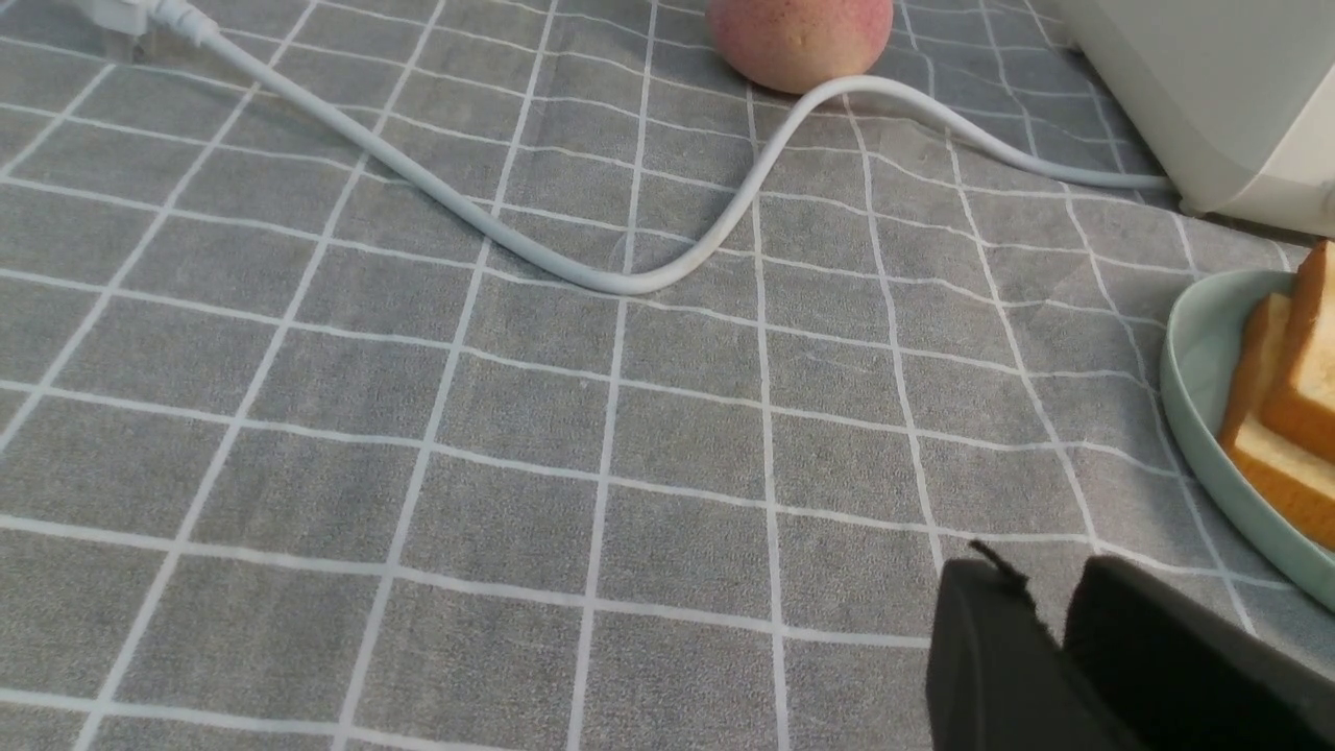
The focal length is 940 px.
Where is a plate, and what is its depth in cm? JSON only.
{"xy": [1212, 309], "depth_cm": 35.8}
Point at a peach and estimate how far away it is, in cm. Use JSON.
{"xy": [795, 43], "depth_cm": 39.1}
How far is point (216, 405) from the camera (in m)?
0.239
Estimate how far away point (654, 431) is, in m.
0.265
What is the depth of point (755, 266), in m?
0.329
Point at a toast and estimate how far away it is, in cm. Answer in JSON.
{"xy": [1290, 476], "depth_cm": 28.9}
